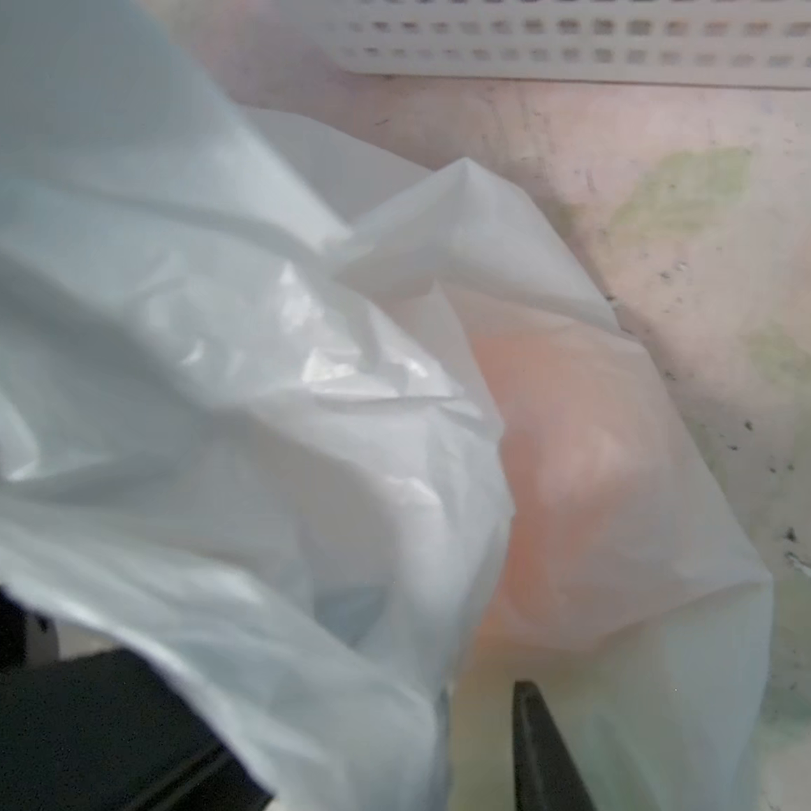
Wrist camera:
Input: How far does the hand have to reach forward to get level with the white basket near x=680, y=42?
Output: 4.5 in.
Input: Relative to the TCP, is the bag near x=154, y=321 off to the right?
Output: Nope.
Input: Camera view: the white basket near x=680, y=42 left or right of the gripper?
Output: Right.
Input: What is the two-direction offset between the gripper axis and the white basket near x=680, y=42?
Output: 2.6 in to the right and 4.9 in up.
